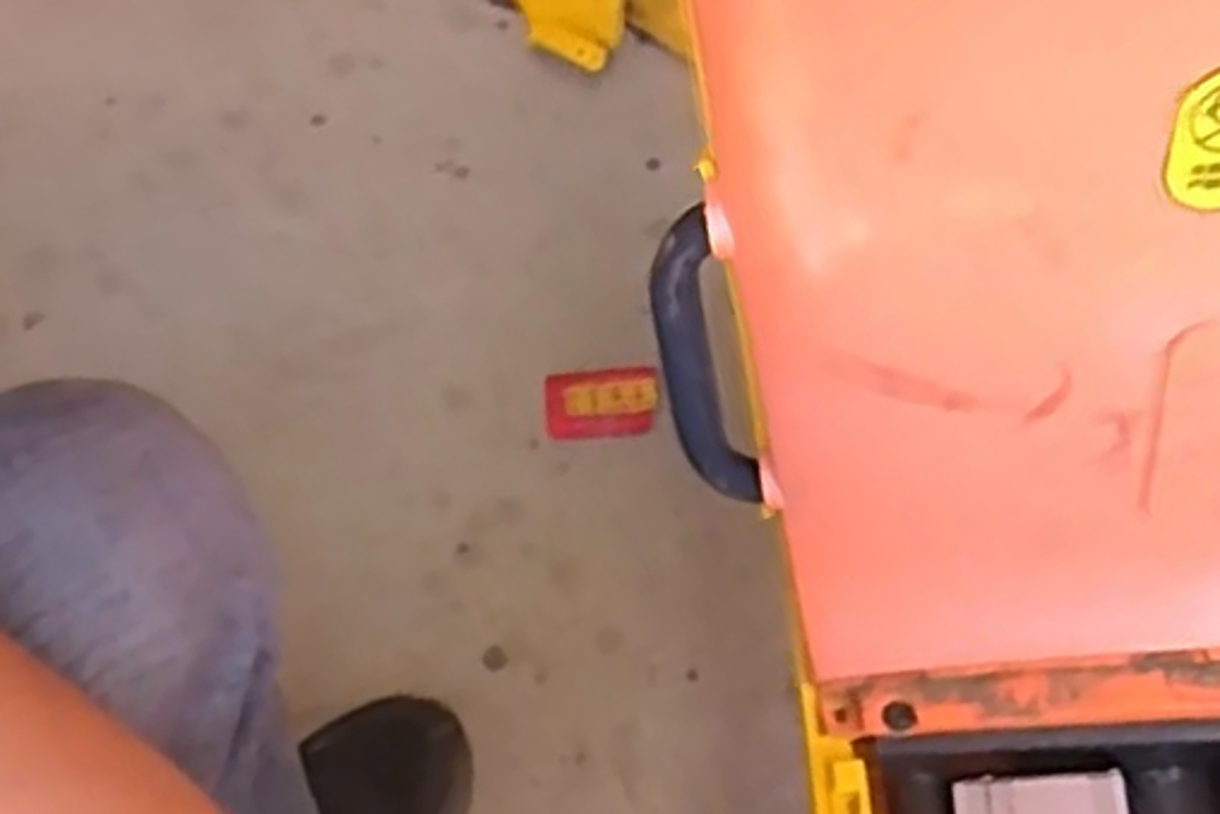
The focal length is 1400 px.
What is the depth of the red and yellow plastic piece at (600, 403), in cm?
89.5
